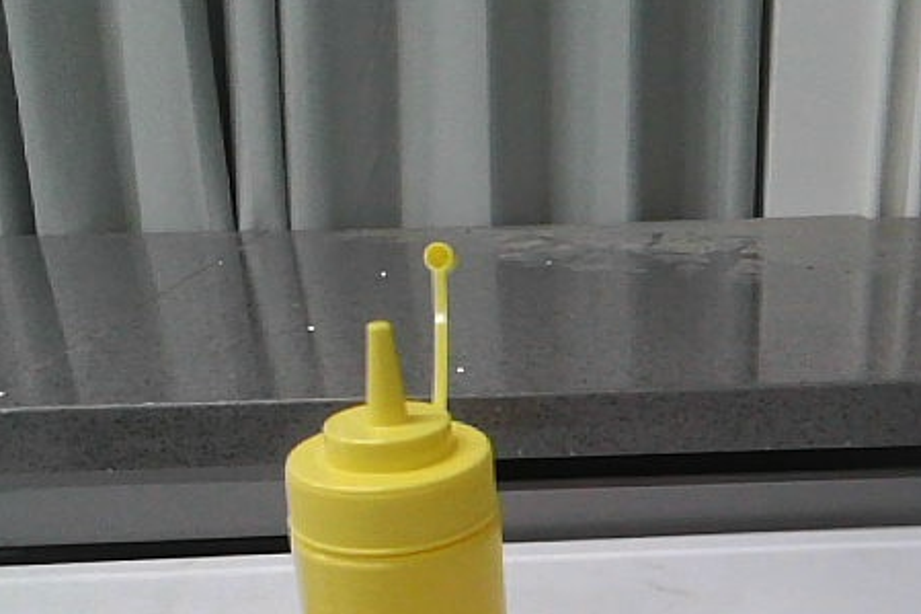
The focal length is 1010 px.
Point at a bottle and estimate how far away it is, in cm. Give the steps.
Pixel: (392, 502)
Endpoints: (300, 577), (501, 551)
Span in the image = sqrt((501 - 300)^2 + (577 - 551)^2) = 203 px
Physical span: about 6.0 cm
Distance = focal length * physical span / span in the image = 1010 * 6.0 / 203 = 29.9 cm
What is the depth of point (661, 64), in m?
1.122
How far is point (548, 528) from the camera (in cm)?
61.3
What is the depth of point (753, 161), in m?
1.154
